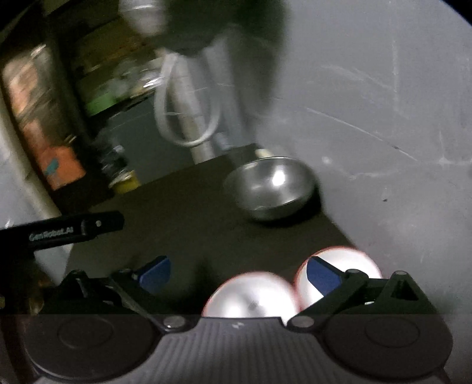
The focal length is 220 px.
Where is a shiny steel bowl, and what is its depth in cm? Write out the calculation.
Position in the image: (271, 188)
Opposite edges: (234, 200), (313, 174)
Apparent size = sqrt((313 - 234)**2 + (200 - 174)**2) = 83 px
Physical size ~ 11.2 cm
Distance from the camera = focal length * physical size / apparent size = 220 * 11.2 / 83 = 29.7 cm
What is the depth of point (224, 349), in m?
0.04
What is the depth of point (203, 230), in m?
0.32
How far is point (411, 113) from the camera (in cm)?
10.3
